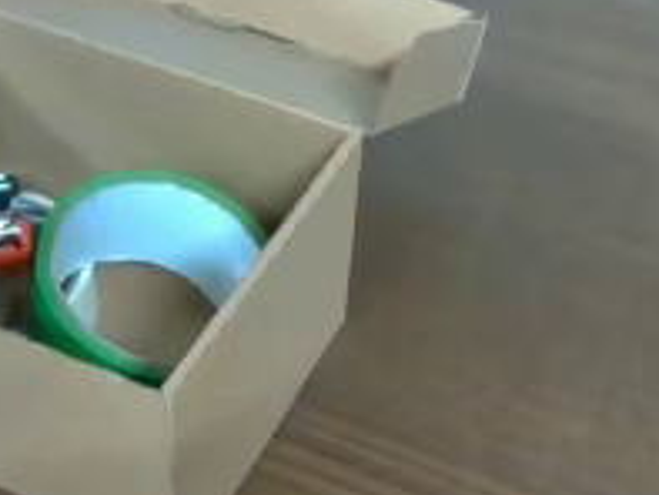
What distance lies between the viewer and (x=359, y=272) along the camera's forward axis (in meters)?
0.479

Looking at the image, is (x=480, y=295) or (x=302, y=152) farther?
(x=480, y=295)

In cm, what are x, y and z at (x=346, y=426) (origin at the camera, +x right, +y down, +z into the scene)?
(0.7, 7.0, 42.0)

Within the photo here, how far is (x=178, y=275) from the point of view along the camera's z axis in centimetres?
45.1

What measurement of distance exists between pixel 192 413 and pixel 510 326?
0.603ft

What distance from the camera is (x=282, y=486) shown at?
398mm

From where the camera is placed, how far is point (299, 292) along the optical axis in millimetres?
374

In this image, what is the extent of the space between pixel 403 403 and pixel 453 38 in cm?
15.6

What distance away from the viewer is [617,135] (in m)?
0.557

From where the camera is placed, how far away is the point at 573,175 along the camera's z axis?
53.3 centimetres

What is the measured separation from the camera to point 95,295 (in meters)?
0.436

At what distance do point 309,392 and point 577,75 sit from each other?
262mm

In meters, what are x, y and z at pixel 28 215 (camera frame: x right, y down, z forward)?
(-0.124, -0.012, 0.452)

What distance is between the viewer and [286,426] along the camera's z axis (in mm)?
418

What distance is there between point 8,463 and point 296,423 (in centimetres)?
10.9

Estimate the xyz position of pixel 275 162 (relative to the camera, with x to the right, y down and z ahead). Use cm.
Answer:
(-2.0, -3.1, 41.6)

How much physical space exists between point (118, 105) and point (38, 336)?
9.9 cm

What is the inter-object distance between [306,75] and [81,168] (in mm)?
103

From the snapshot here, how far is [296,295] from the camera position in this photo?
376 millimetres
